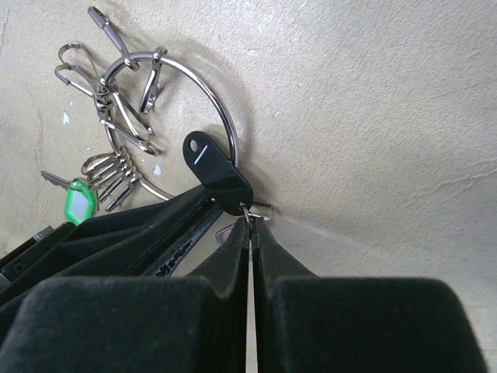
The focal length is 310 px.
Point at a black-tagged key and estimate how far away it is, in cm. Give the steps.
Location: (228, 186)
Edges: (186, 137), (242, 204)
Span in the image = sqrt((242 - 186)^2 + (204 - 137)^2) = 87 px
Actual span ≈ 4.3 cm
Distance = focal length * actual span / span in the image = 310 * 4.3 / 87 = 15.3 cm
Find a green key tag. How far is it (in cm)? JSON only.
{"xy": [81, 203], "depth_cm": 21.7}
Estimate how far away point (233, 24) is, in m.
0.129
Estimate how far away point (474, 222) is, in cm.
12.5
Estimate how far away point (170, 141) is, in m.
0.167
